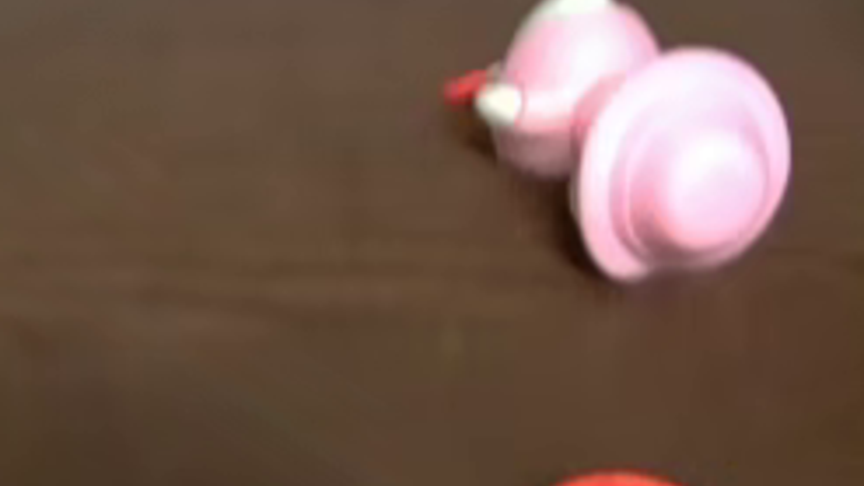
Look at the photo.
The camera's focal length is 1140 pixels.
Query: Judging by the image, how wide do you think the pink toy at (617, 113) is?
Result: approx. 0.054 m
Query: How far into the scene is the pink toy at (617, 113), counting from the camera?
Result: approx. 0.306 m
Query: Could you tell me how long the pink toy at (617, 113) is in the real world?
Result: approx. 0.096 m
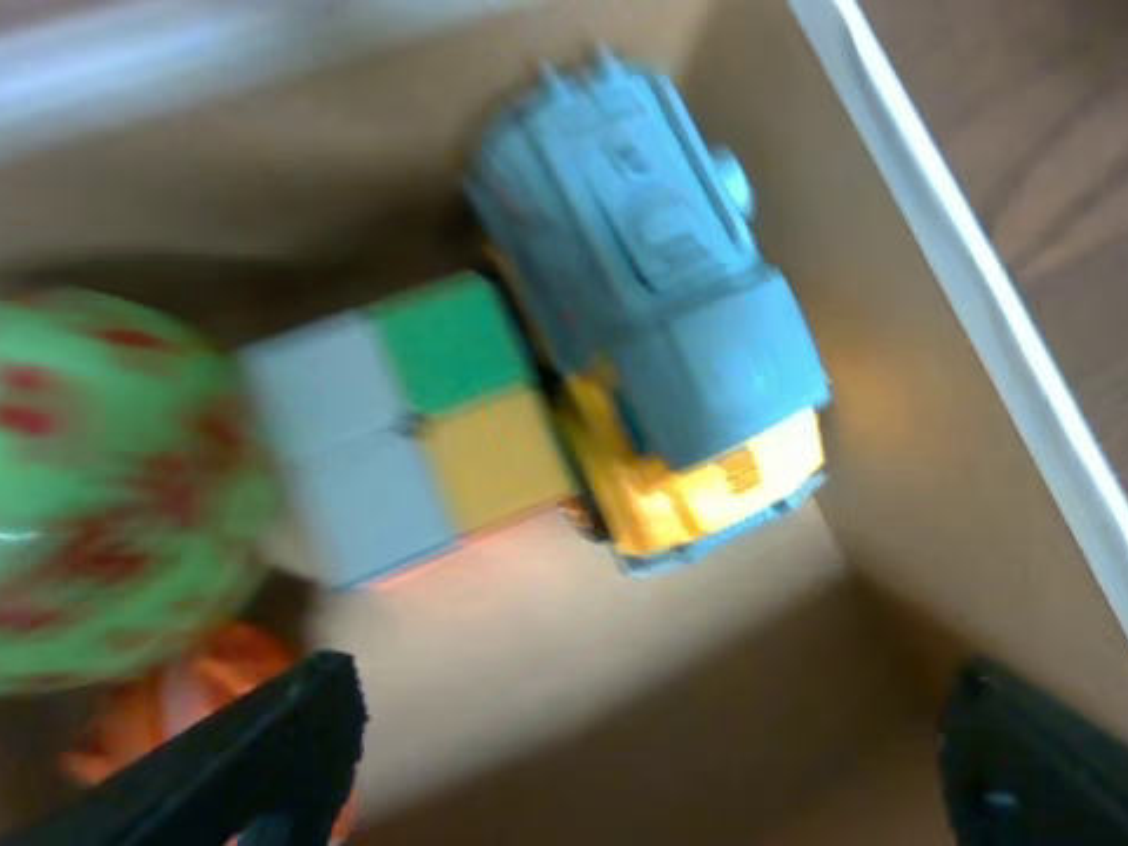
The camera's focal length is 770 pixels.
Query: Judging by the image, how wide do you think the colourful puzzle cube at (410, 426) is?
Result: approx. 0.048 m
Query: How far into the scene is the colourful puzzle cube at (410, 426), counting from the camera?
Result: approx. 0.146 m
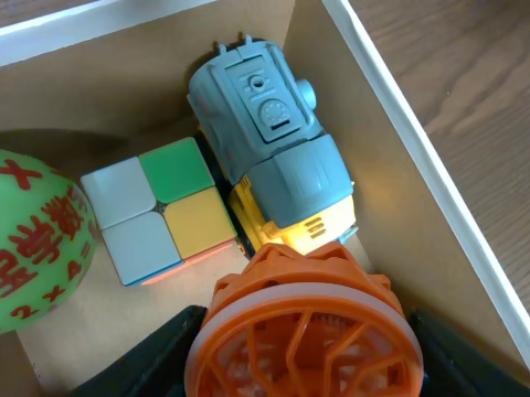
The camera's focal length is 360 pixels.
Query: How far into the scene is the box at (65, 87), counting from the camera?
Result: approx. 0.140 m
